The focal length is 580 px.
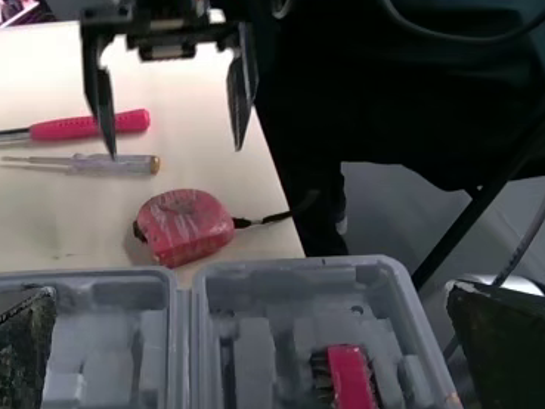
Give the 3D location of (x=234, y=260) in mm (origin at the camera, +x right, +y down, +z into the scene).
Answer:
(-24, 35, 355)

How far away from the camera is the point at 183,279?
34.1cm

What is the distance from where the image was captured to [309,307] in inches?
12.23

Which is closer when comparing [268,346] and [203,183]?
[268,346]

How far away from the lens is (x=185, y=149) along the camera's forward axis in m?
0.454

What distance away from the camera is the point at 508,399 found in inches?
3.47

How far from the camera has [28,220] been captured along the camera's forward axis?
0.386 meters

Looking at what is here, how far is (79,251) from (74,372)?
4.26 inches

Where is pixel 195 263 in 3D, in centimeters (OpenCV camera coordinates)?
(-4.7, 3.6, 35.3)

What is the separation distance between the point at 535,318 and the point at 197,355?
0.216 meters

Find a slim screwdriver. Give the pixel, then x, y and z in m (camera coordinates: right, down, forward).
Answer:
(80, 164), at (-0.146, -0.031, 0.431)

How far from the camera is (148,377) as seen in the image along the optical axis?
26.0 centimetres

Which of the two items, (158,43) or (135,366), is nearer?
(135,366)

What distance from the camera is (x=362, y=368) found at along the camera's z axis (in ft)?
0.878

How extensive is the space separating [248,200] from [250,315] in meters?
0.118

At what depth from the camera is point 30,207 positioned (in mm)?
398

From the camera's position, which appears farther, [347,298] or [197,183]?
[197,183]

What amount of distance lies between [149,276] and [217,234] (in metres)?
0.057
